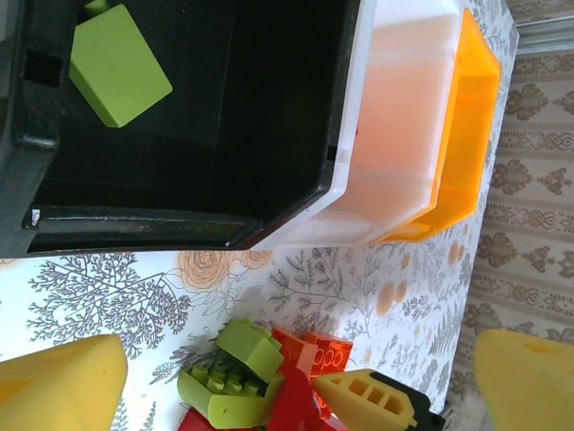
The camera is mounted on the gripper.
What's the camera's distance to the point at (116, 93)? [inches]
5.9 inches
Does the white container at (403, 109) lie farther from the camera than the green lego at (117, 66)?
Yes
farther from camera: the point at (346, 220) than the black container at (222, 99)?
Yes
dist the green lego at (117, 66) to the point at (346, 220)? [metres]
0.160 metres
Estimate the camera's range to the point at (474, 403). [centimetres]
71.0 centimetres
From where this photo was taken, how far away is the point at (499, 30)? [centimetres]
55.6 centimetres
